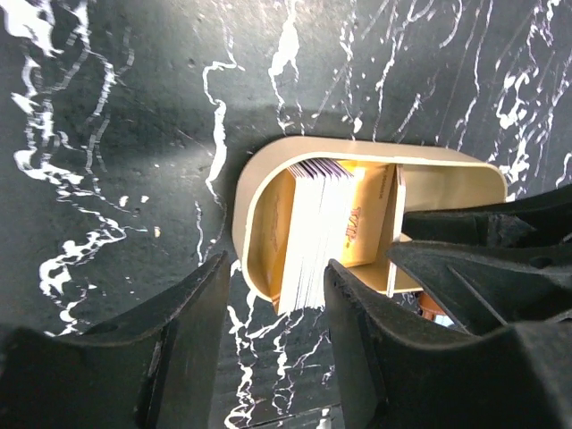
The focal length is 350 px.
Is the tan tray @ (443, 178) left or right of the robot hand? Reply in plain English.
Compared with the jaws, the tan tray is off to the right.
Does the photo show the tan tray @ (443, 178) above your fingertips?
Yes.
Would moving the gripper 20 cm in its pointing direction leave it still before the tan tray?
no
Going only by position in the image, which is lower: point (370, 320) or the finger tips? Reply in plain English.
Point (370, 320) is lower in the image.
